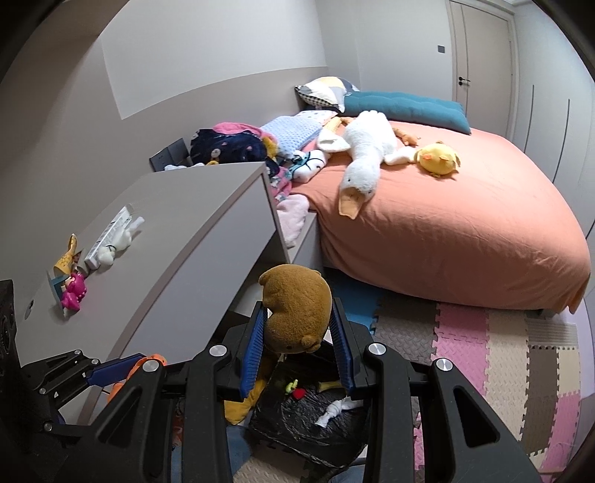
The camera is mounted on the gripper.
what is distance of the spot at [143, 262] to the camera
Give it in inches.
11.2 inches.
Is the distance from the camera to the spot at [467, 156] greater than the distance to the spot at [147, 289]?
Yes.
Is distance camera to the spot at [254, 301] smaller than 10 inches?
No.
For this photo, is the spot at [115, 260] or the spot at [436, 337] closer to the camera?
The spot at [115, 260].
